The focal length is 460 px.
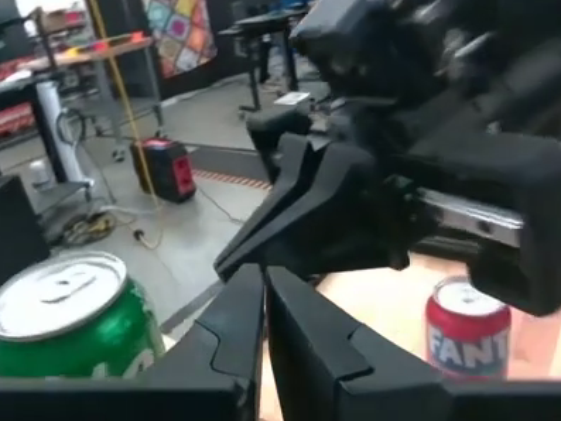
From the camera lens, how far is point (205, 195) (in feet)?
10.22

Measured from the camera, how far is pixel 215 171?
348.3 centimetres

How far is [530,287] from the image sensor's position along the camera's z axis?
165 millimetres

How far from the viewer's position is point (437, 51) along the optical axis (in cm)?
19.3

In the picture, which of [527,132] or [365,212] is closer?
[365,212]

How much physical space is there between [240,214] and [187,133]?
191.5 cm

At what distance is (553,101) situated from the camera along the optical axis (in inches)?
9.52

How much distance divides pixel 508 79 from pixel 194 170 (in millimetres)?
3411

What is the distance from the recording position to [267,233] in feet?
0.66

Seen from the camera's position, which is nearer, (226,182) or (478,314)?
(478,314)

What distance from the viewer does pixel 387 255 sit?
0.21 meters

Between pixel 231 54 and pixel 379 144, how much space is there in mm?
6000

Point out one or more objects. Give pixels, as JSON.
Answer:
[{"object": "can", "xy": [71, 321]}]

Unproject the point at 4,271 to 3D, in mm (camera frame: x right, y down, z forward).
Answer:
(-1377, 309, 2129)

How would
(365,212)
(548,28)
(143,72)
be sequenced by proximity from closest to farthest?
(365,212) → (548,28) → (143,72)

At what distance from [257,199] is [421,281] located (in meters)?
2.35

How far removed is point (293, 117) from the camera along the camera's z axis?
0.26m

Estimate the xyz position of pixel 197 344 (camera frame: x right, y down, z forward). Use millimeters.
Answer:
(-12, 20, 67)
